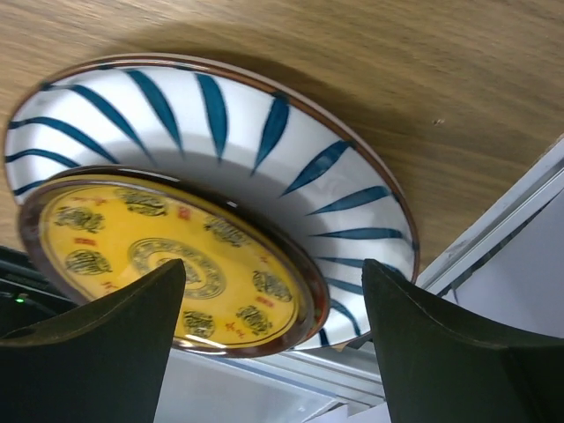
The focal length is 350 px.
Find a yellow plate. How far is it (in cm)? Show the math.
Pixel: (102, 229)
Endpoints: (29, 199), (310, 326)
Size in pixels = sqrt((310 - 29)^2 + (326 - 199)^2) = 308 px
Physical size: about 14.6 cm
Distance = focal length * physical size / size in pixels = 350 * 14.6 / 308 = 16.6 cm
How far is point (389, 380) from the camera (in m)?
0.098
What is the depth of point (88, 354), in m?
0.072
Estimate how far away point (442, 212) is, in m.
0.151
